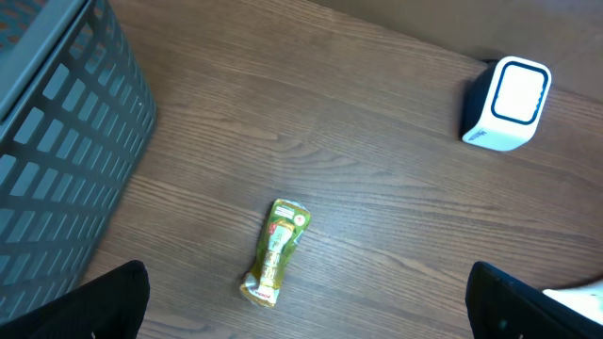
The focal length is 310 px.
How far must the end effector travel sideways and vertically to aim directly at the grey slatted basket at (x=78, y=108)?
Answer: 0.187 metres left, 0.007 metres up.
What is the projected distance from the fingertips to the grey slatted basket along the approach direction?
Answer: 0.178 metres.
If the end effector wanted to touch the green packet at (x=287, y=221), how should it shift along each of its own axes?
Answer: 0.019 metres left, 0.163 metres down, 0.258 metres forward.
